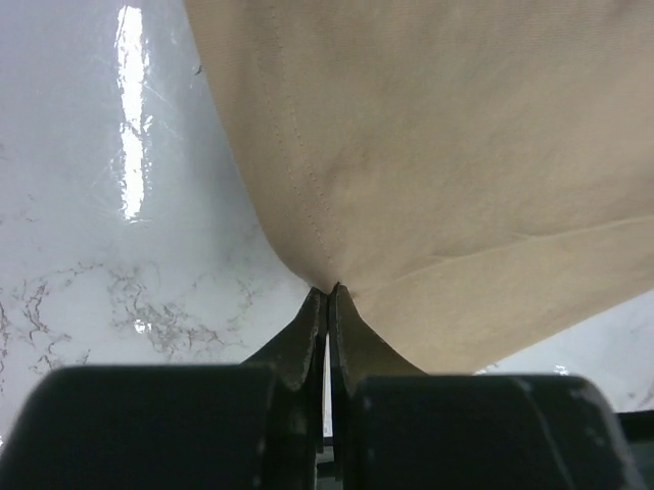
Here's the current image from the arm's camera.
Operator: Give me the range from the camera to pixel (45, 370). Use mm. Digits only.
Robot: 160
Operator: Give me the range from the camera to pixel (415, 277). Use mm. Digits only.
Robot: 184
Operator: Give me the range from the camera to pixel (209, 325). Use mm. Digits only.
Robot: 169
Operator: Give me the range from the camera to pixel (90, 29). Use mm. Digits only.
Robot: 113
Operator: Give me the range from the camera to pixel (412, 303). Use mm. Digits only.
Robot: 192
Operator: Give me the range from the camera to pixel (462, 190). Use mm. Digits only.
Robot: 166
